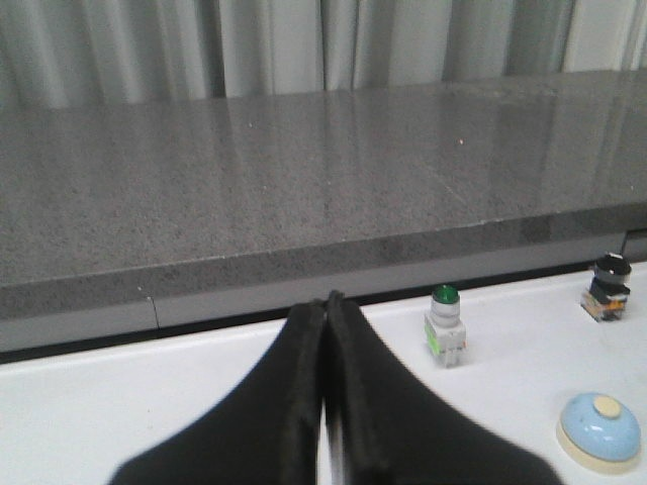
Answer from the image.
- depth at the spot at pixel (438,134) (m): 0.839
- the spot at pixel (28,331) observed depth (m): 0.507
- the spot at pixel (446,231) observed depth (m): 0.558
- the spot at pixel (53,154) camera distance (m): 0.789
